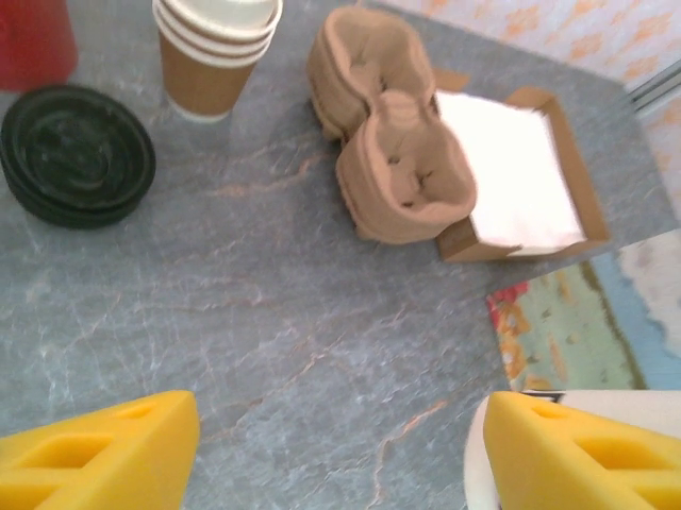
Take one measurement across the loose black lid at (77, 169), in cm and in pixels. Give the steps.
Actual span ~ 9.6 cm
Edge pixels: (77, 85), (77, 227)
Span in the image = 227 - 85 = 142 px
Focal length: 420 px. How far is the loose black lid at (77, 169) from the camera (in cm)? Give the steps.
Distance from the camera = focal length * actual span / span in the image = 420 * 9.6 / 142 = 28.4 cm
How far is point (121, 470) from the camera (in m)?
0.06
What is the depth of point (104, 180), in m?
0.30
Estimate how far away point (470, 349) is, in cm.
42.2
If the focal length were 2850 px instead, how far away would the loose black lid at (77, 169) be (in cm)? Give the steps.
Distance from the camera = focal length * actual span / span in the image = 2850 * 9.6 / 142 = 192.7 cm
